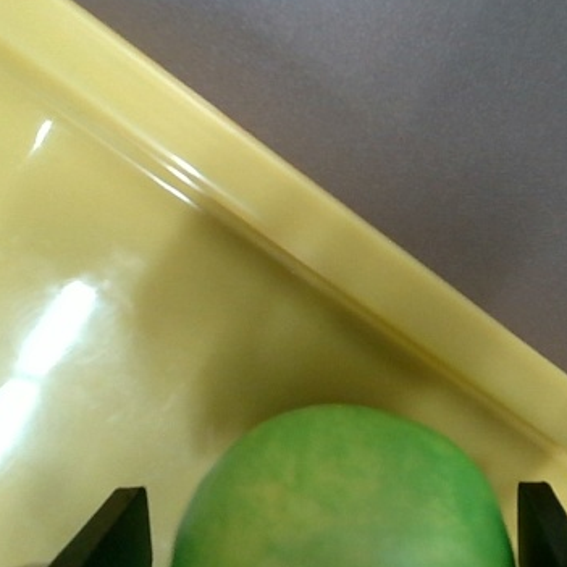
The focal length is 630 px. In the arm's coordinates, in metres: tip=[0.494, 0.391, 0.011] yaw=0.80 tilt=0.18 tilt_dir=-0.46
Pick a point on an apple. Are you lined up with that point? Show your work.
Apple: pixel (340, 535)
Where the gripper would land: (334, 476)
Gap right in the picture ≈ 0.002 m
Gap up in the picture ≈ 0.024 m, after correcting for the viewing angle (in raw pixels, the point is below the landing spot)
Picture right, in the arm's axes = (cos(yaw), sin(yaw)) = (cos(0.80), sin(0.80)) = (0.697, 0.717)
Picture up, in the arm's axes = (-sin(yaw), cos(yaw)) = (-0.717, 0.697)
Move = gap right * picture right + gap up * picture up = 0.002 * (0.697, 0.717) + 0.024 * (-0.717, 0.697) = (-0.016, 0.018) m
New position = tip + move = (0.494, 0.391) + (-0.016, 0.018) = (0.478, 0.409) m
Distance to move = sqrt((-0.016)^2 + 0.018^2) = 0.024 m
Lined up (within 0.02 m)? 0.024 >= 0.02, so no
